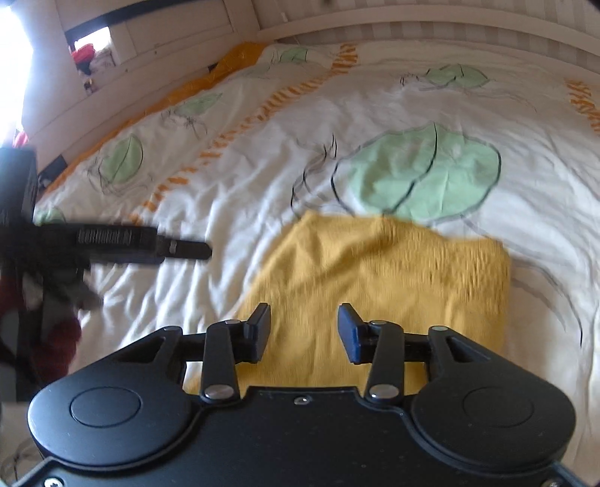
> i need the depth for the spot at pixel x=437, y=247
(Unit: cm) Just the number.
20.1
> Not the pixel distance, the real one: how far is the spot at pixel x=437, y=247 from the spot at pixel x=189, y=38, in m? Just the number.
1.168
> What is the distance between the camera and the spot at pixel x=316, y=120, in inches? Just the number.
20.9
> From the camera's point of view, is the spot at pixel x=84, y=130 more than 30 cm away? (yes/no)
yes
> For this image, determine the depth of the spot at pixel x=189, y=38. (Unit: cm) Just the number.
81.6
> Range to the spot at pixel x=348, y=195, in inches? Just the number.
13.4
